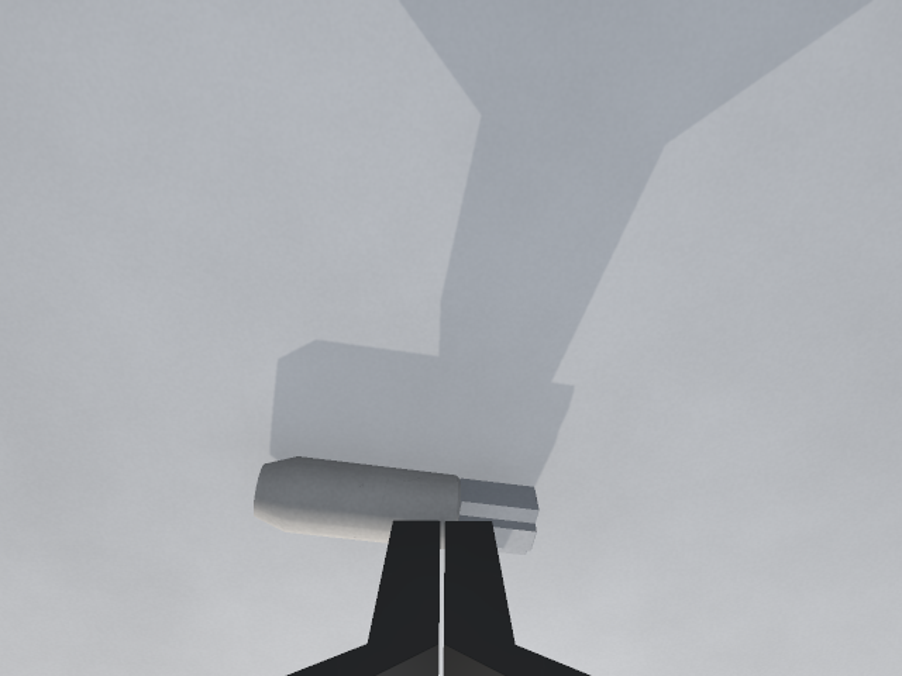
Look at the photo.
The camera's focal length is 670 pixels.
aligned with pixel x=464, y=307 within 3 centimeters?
no

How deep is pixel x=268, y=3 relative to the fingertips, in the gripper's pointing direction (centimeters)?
around 2.1 centimeters

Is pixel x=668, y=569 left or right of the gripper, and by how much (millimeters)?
50 millimeters to the right

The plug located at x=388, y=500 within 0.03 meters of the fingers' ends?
yes

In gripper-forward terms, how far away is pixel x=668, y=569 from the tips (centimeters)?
around 1.7 centimeters

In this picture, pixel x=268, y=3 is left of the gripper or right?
left

